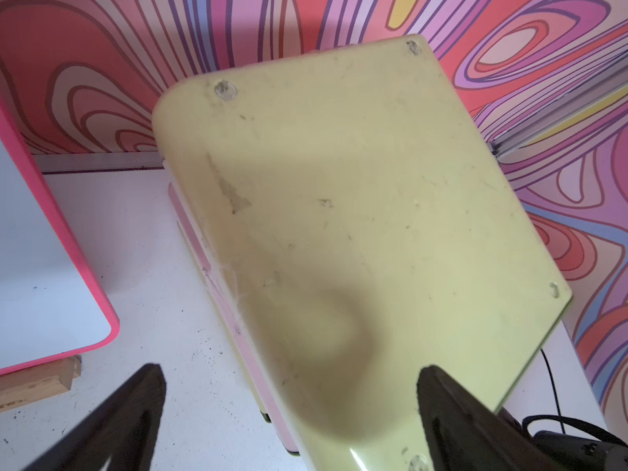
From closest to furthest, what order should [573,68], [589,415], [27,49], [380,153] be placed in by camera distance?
[380,153], [27,49], [573,68], [589,415]

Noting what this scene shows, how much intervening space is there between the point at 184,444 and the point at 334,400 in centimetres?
24.2

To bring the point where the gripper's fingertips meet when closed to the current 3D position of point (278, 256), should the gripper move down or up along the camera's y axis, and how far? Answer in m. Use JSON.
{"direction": "up", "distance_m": 0.041}

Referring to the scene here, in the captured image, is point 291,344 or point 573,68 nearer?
point 291,344

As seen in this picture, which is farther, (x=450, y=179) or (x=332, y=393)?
(x=450, y=179)

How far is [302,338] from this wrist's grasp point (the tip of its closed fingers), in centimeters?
1.5

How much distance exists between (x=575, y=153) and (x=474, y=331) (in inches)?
24.05

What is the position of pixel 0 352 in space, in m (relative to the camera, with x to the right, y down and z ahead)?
(-0.221, 0.077, 0.171)

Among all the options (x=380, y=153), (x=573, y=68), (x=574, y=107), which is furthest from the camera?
(x=574, y=107)

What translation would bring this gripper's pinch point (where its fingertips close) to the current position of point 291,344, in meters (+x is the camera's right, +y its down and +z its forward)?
(-0.003, -0.009, 0.009)

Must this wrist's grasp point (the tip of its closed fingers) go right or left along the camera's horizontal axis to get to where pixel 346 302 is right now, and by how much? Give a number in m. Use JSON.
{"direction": "right", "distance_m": 0.020}

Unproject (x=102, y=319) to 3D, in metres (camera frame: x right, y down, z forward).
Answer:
(-0.163, 0.061, 0.193)

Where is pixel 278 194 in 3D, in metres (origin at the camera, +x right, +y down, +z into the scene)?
(-0.016, -0.017, 0.116)

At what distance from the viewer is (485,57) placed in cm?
37.2

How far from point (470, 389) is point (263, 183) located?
13.4cm

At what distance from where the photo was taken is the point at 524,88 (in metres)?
0.472

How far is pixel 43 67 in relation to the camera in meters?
0.208

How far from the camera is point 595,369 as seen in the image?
1.822 feet

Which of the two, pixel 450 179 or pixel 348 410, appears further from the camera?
pixel 450 179

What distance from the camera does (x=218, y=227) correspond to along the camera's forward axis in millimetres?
104

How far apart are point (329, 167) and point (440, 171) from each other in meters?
0.072

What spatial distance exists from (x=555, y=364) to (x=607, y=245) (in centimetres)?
22.8

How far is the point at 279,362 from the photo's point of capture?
10.4cm

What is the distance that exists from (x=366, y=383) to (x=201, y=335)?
232 mm

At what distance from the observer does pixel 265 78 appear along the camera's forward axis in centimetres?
12.5

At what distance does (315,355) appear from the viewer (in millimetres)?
108

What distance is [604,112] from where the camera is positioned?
1.642 ft
